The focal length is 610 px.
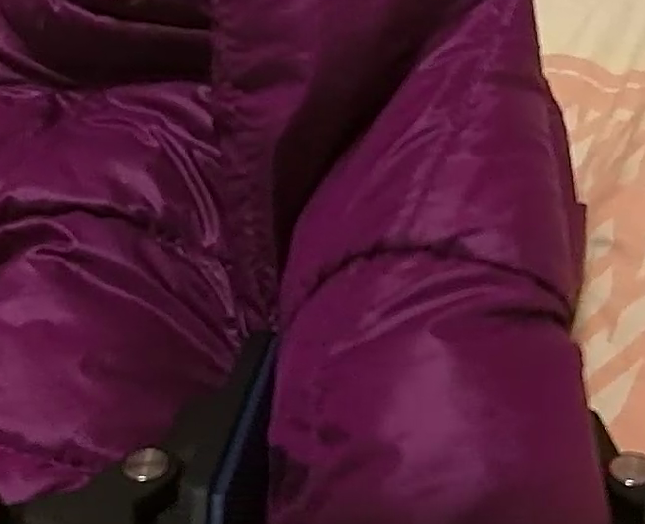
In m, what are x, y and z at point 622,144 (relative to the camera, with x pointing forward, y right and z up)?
(0.164, 0.088, 0.034)

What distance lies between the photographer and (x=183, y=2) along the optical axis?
0.440 feet

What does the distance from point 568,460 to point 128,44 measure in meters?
0.134

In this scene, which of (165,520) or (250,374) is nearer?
(165,520)

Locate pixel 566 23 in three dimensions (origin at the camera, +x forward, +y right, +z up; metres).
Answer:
(0.208, 0.092, 0.090)

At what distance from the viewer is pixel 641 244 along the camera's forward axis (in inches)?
5.62

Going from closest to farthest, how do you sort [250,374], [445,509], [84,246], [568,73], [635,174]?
[445,509], [250,374], [84,246], [635,174], [568,73]

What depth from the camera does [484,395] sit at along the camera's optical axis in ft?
0.236

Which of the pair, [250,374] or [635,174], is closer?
[250,374]

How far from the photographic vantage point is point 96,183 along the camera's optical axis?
13.7 cm

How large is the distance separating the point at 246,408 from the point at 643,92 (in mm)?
160

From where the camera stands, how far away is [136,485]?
0.075m

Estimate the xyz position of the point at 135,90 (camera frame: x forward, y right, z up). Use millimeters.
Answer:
(151, -50, 43)

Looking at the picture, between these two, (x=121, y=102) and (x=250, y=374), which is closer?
(x=250, y=374)

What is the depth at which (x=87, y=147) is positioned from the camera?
0.143 meters

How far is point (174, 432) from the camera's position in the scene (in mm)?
87

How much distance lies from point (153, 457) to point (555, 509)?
5.3 centimetres

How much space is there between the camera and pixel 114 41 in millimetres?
143

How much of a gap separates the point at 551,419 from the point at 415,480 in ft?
0.063

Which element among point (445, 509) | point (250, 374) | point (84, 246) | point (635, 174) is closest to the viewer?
point (445, 509)

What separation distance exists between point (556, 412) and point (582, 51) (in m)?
0.167

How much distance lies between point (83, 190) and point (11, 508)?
0.268 feet

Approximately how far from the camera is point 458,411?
7.0 cm
